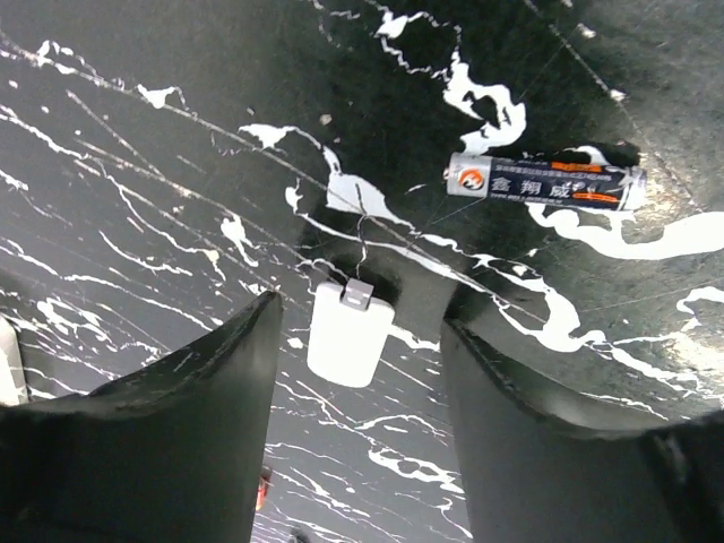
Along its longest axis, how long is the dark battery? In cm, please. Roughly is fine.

about 4 cm

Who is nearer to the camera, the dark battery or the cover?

the dark battery

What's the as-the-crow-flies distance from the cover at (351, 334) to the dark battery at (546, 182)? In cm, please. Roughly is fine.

about 9 cm

